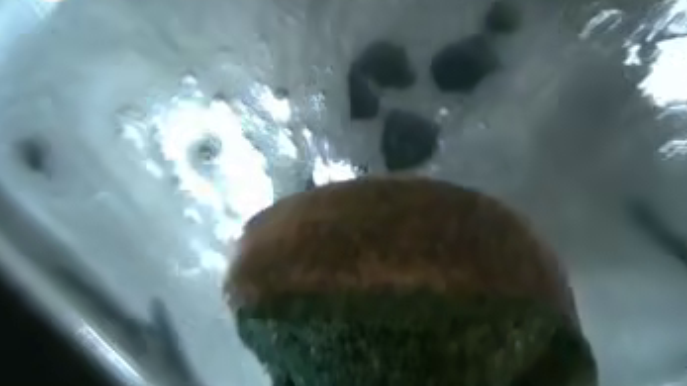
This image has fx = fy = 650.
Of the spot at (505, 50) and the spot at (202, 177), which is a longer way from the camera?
Between the spot at (202, 177) and the spot at (505, 50), the one that lies farther from the camera is the spot at (202, 177).
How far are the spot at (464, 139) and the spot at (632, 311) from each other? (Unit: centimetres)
Straight-line distance, the spot at (464, 139) to the spot at (632, 311): 6.1 centimetres.
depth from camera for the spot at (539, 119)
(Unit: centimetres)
The image puts the spot at (539, 119) at a depth of 13.9 centimetres.
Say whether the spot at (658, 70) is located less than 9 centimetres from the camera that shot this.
nope
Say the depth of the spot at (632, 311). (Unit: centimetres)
In this image, the depth of the spot at (632, 311) is roughly 15.2 centimetres.
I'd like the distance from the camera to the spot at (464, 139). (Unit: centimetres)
The estimated depth of the spot at (464, 139) from the camera is 14.6 centimetres.
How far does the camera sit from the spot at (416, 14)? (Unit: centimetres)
The spot at (416, 14) is at a depth of 13.7 centimetres.
